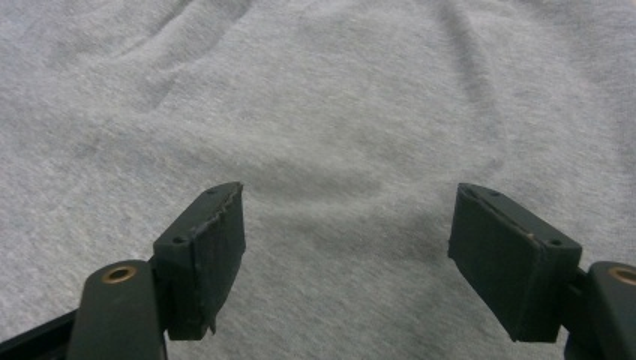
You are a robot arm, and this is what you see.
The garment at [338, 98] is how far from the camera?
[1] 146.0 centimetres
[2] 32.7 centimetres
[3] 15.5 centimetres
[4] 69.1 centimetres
3
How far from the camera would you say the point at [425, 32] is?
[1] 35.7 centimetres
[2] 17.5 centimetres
2
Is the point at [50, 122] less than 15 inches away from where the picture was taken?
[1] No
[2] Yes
2
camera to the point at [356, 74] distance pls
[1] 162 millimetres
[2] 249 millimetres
1
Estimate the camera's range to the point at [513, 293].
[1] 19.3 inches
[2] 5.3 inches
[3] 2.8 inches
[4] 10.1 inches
3
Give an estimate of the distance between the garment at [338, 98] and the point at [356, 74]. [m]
0.018 metres.
